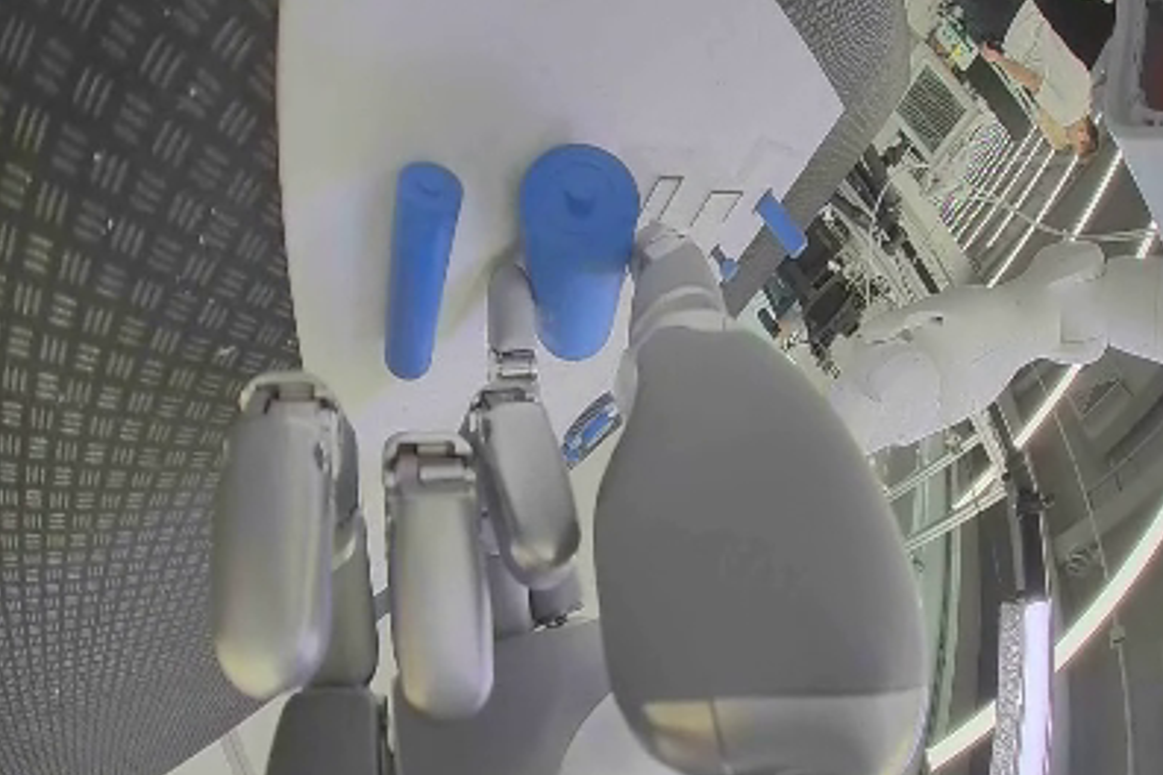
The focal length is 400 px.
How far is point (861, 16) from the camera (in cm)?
17.2
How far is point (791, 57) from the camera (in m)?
0.158
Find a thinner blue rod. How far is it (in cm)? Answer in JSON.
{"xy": [424, 265], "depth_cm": 8.1}
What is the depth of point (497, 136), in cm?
9.0
